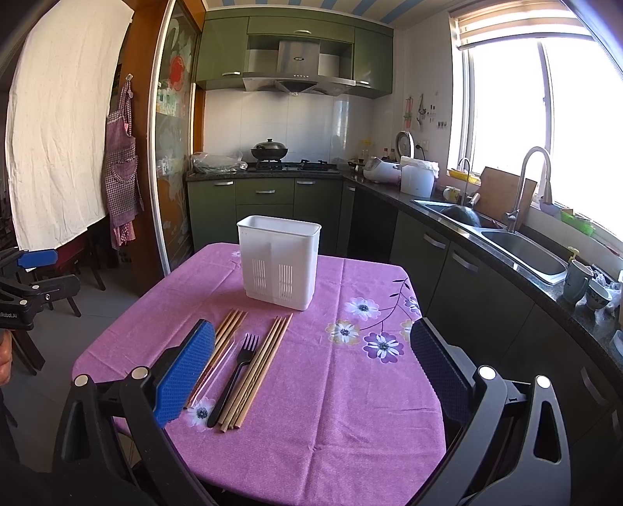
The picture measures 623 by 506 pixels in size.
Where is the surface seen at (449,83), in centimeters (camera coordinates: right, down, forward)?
(98.0, -121.2, 112.4)

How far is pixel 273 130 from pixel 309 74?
69.4cm

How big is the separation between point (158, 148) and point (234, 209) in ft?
2.669

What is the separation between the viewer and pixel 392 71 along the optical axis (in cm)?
163.4

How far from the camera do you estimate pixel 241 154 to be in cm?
193.0

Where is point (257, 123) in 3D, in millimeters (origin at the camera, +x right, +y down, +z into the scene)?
(-496, -1284, 2023)

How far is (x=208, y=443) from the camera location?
0.202 meters

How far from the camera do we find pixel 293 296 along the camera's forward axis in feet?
1.441

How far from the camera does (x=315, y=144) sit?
2.217 metres

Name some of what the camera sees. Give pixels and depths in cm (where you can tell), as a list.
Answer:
- clear plastic spoon (216, 370)
- sink (518, 249)
- white two-compartment utensil holder (278, 261): 41.3 cm
- rice cooker (383, 171): 148.7 cm
- purple flowered tablecloth (350, 428): 24.0 cm

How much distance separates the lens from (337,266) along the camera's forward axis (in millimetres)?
622

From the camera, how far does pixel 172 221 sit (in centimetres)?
148.0

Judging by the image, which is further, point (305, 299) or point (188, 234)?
point (188, 234)

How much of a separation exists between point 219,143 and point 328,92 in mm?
1166

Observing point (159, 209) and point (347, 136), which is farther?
point (347, 136)

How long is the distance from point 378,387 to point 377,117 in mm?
2455

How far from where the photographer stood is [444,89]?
1.195 m

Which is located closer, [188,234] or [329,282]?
[329,282]
